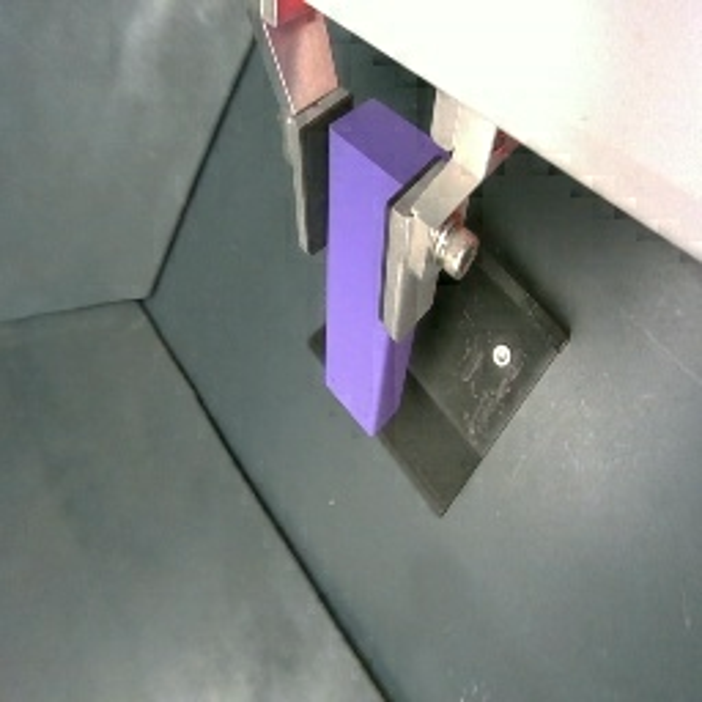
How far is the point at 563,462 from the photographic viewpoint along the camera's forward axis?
251 mm

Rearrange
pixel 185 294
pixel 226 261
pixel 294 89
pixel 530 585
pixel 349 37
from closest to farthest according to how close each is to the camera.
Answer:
pixel 294 89, pixel 530 585, pixel 349 37, pixel 226 261, pixel 185 294

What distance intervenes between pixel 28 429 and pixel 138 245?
0.151 m

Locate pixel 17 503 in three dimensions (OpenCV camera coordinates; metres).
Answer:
(-0.262, 0.092, 0.342)

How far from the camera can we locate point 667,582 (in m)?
0.229

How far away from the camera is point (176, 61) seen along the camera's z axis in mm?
338

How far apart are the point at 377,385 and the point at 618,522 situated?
16.8cm

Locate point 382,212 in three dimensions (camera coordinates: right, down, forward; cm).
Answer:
(1.2, -3.1, 12.8)

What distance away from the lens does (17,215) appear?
0.370 m

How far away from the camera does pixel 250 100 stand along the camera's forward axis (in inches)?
13.76

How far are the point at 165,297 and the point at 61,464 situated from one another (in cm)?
13.9

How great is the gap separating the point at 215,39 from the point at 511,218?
0.249 meters

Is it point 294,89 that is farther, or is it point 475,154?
point 294,89

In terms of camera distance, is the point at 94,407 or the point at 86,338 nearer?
the point at 94,407

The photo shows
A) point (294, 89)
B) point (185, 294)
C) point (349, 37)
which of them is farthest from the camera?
point (185, 294)

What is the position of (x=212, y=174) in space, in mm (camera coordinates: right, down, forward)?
(-114, -116, 373)

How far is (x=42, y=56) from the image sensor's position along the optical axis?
1.074ft

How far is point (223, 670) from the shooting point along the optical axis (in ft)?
1.002

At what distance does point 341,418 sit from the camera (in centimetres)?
32.2

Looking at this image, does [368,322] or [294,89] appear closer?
[294,89]

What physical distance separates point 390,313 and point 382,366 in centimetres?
3.3

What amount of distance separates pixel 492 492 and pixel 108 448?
0.310 m

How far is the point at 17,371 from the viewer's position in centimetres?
38.6
